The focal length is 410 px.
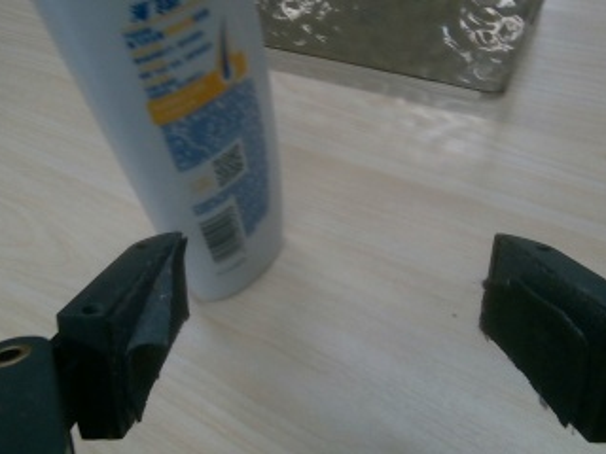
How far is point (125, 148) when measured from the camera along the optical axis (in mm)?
118

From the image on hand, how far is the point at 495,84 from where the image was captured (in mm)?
263

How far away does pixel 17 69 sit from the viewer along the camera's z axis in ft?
1.135

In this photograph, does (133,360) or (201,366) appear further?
(201,366)

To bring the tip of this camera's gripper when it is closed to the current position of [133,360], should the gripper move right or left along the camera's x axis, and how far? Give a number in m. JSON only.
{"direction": "left", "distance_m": 0.036}

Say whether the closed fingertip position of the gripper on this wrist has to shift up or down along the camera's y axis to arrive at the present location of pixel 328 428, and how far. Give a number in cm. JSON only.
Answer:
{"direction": "down", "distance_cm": 6.8}

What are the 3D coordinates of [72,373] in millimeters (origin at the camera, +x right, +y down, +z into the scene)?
(-36, 23, 63)

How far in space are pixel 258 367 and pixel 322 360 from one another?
0.026 m

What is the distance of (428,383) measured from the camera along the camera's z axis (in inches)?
6.23

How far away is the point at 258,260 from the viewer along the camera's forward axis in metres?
0.185

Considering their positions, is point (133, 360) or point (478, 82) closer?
point (133, 360)

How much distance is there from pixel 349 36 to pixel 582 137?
6.29 inches

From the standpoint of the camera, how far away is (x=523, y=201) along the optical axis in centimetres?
21.3

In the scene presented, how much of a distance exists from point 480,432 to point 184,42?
0.518 ft

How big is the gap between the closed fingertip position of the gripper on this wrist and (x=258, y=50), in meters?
0.069

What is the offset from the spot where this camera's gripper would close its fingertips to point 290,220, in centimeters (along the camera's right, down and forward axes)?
(-1.4, -1.0, 10.3)

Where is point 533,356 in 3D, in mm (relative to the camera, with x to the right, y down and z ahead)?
(46, 26, 82)

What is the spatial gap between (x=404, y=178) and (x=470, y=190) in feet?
0.115

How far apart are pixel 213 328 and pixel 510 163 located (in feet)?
0.598

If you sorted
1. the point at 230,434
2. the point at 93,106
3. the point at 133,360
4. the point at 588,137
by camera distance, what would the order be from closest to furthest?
the point at 133,360
the point at 93,106
the point at 230,434
the point at 588,137

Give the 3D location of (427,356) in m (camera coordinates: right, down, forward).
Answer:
(0.050, 0.052, 0.165)

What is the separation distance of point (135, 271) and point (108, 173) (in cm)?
19.9

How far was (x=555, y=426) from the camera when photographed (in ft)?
0.480

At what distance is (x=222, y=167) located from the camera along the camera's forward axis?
0.452 ft

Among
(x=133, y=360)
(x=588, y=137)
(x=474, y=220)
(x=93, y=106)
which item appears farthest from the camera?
(x=588, y=137)

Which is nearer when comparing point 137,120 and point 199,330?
point 137,120

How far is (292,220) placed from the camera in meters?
0.216
